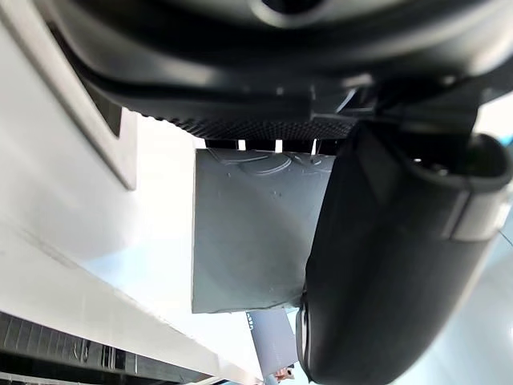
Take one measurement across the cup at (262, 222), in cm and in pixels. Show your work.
Physical size ≈ 6.3 cm
Opposite edges: (259, 309), (265, 152)
Size in pixels = √((265 - 259)² + (309 - 152)²) = 157 px
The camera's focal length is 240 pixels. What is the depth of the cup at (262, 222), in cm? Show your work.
Distance from the camera = focal length · physical size / size in pixels = 240 · 6.3 / 157 = 9.6 cm
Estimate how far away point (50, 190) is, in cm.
7.8
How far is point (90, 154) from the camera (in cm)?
11.0
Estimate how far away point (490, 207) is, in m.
0.040
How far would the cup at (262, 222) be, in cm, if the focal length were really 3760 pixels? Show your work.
Distance from the camera = focal length · physical size / size in pixels = 3760 · 6.3 / 157 = 150.9 cm
